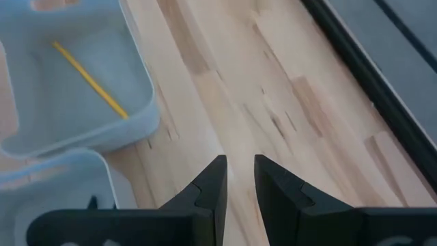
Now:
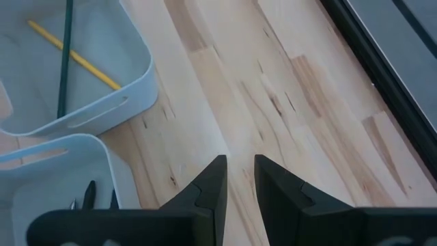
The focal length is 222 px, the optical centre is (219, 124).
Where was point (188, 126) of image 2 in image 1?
[192, 146]
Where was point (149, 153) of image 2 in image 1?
[153, 173]
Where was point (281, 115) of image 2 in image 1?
[282, 134]
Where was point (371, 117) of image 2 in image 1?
[372, 137]
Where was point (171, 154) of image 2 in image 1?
[175, 174]
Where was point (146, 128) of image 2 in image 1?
[151, 148]
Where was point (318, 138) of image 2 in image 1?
[320, 157]
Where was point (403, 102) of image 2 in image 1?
[402, 121]
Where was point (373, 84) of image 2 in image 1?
[373, 105]
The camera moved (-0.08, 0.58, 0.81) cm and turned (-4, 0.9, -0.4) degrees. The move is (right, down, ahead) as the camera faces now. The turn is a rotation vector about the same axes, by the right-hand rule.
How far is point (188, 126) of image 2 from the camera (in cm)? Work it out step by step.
Same point in image 1: (192, 146)
Lens distortion: small
Without the rotation = (192, 146) rotated by (4, -0.9, 0.4) degrees = (188, 130)
Shift in y = 130 - 126 = 4 px, too small to triangulate
Depth by eye ≈ 27.4 cm
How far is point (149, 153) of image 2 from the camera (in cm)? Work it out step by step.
Same point in image 1: (153, 173)
Lens distortion: small
Without the rotation = (153, 173) rotated by (4, -0.9, 0.4) degrees = (150, 157)
Shift in y = 157 - 153 = 4 px, too small to triangulate
Depth by eye ≈ 26.1 cm
